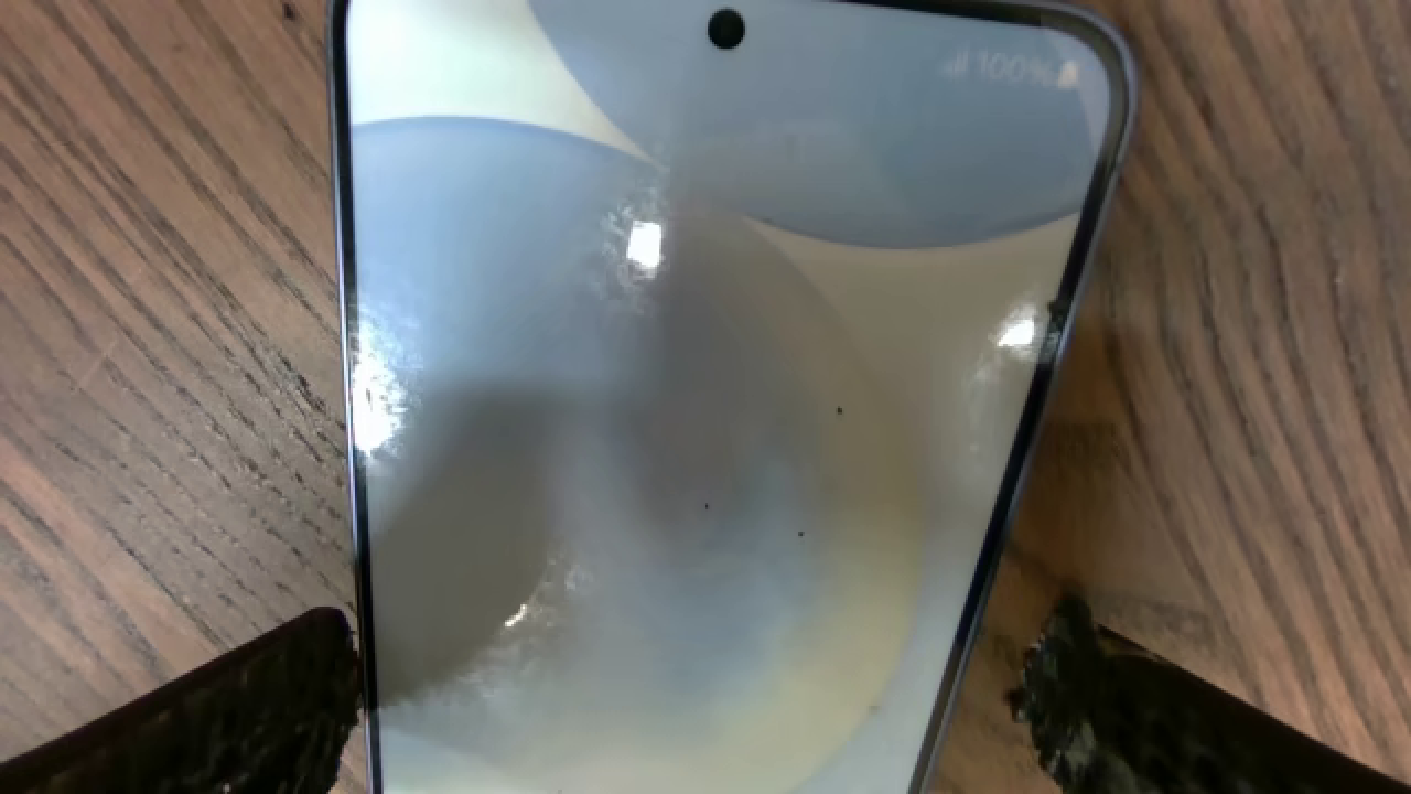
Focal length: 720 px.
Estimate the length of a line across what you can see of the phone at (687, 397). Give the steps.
True span ≈ 8.5 cm
Edges: (349, 397), (1043, 397)
Span in pixels = 1043 - 349 = 694 px
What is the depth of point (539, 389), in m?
0.086
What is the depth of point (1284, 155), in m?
0.078
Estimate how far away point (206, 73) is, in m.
0.082
